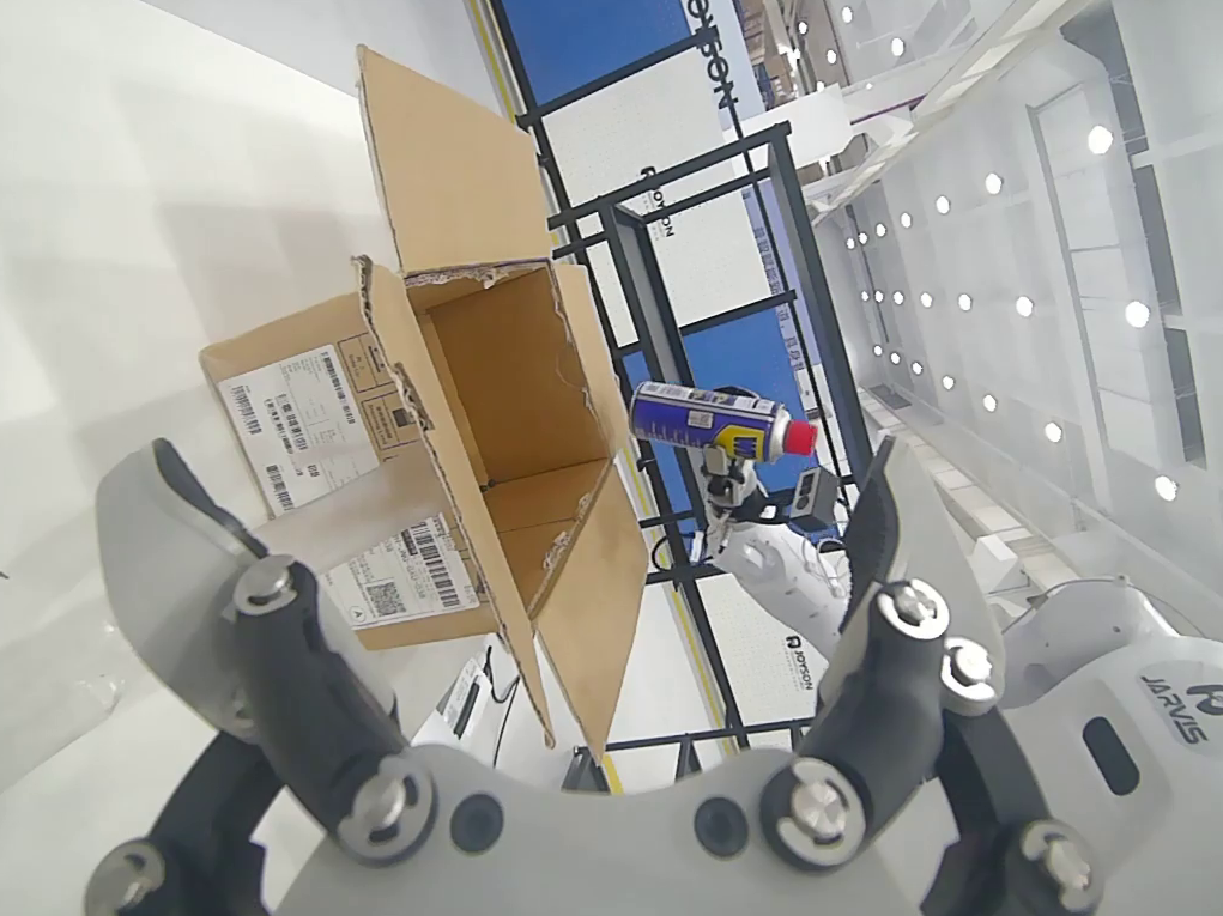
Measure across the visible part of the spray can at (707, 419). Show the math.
Physical size ≈ 18.5 cm
Endpoints: (632, 405), (815, 441)
Apparent size = √((815 − 632)² + (441 − 405)²) = 187 px
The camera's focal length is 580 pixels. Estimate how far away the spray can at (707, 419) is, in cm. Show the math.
Distance = focal length × physical size / apparent size = 580 × 18.5 / 187 = 57.4 cm
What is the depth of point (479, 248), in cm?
42.7
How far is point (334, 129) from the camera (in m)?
0.570
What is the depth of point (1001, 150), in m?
4.504
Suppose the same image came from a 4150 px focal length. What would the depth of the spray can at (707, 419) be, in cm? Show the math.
Distance = focal length × physical size / apparent size = 4150 × 18.5 / 187 = 410.6 cm
